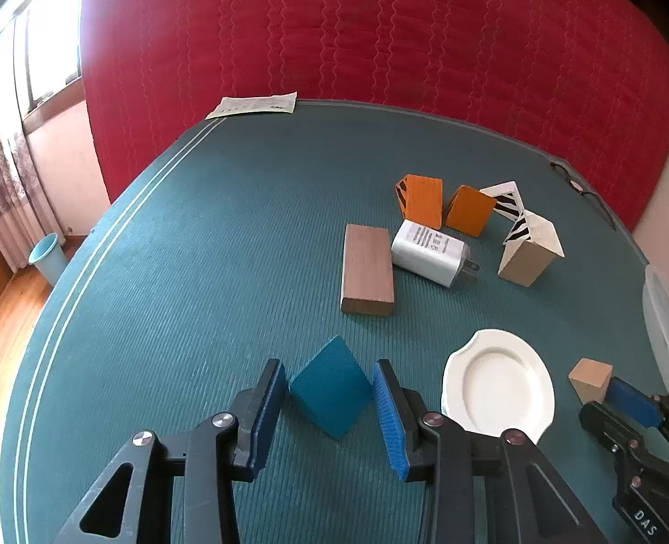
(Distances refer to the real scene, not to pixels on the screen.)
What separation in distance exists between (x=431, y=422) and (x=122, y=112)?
78.4cm

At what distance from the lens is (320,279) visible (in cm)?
16.3

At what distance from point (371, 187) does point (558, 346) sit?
19.6cm

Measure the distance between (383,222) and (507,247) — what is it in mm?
94

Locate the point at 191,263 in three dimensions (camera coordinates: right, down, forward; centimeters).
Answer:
(-9.2, -0.7, 16.6)

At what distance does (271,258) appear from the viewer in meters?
0.171

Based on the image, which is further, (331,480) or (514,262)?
(514,262)

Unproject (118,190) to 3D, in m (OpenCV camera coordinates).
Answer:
(-0.607, -0.244, 0.596)

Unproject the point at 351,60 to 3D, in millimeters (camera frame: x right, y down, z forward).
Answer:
(32, -390, 407)

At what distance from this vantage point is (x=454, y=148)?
0.337 m

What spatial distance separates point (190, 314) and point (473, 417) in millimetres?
150

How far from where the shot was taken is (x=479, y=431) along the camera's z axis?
89 mm

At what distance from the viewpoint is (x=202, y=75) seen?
1.358 ft

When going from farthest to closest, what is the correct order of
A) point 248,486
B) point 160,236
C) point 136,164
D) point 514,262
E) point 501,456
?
point 136,164 > point 160,236 > point 514,262 > point 248,486 > point 501,456

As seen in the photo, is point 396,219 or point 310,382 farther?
point 396,219

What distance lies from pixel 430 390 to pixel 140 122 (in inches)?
28.91

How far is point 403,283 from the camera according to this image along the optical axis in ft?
0.541

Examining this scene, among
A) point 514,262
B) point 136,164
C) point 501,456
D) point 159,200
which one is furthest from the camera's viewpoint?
point 136,164

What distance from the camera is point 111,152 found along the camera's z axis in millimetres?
514

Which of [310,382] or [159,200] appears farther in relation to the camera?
[159,200]

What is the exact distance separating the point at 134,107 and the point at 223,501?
73.6 cm

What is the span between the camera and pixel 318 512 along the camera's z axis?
0.266ft

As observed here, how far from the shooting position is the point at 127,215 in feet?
0.656
